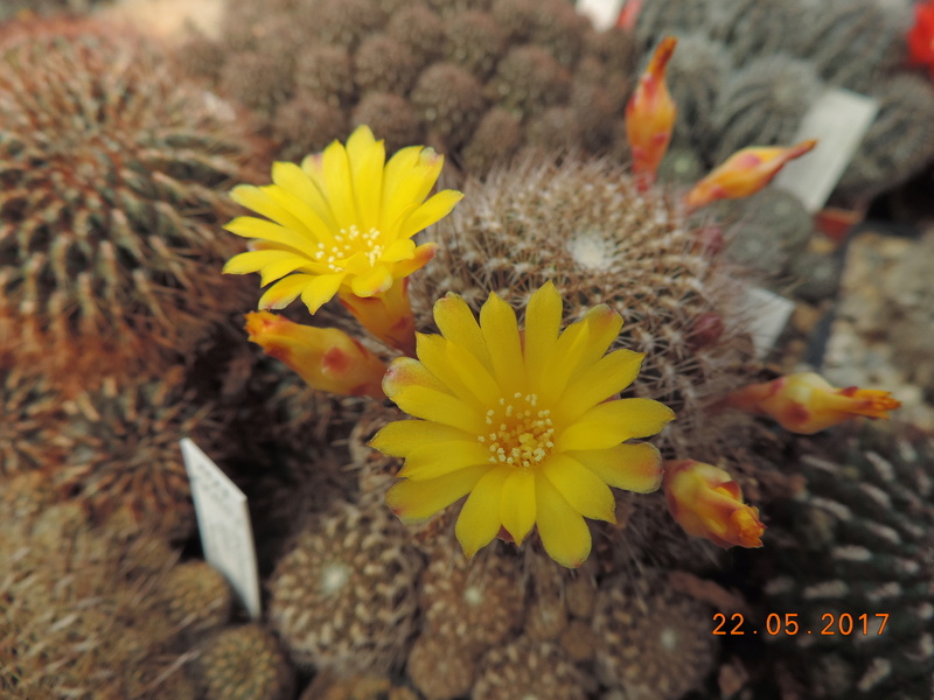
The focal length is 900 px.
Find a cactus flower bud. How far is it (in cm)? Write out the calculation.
Position in the image: (811, 401)
Edges: (727, 399), (900, 405)
Span in the image = sqrt((900 - 727)^2 + (405 - 399)^2) = 173 px
True span: about 2.6 cm
Depth = focal length * true span / span in the image = 900 * 2.6 / 173 = 13.5 cm
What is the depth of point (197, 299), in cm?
17.3
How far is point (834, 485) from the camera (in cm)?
16.8
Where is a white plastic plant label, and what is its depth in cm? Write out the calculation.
Position in the image: (224, 524)
Edges: (187, 438), (257, 617)
Span in the image = sqrt((257 - 187)^2 + (617 - 438)^2) = 192 px
True span: about 3.6 cm
Depth = focal length * true span / span in the image = 900 * 3.6 / 192 = 16.9 cm
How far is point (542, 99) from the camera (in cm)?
23.0
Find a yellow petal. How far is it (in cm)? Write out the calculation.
Position in the image: (614, 424)
Edges: (555, 441), (670, 408)
Span in the image = sqrt((670 - 555)^2 + (441 - 408)^2) = 120 px
True span: about 1.6 cm
Depth = focal length * true span / span in the image = 900 * 1.6 / 120 = 12.0 cm
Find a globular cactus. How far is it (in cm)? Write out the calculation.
Position in the image: (601, 268)
Edges: (466, 196), (746, 357)
Span in the image = sqrt((746 - 466)^2 + (357 - 196)^2) = 323 px
True span: about 5.2 cm
Depth = focal length * true span / span in the image = 900 * 5.2 / 323 = 14.5 cm
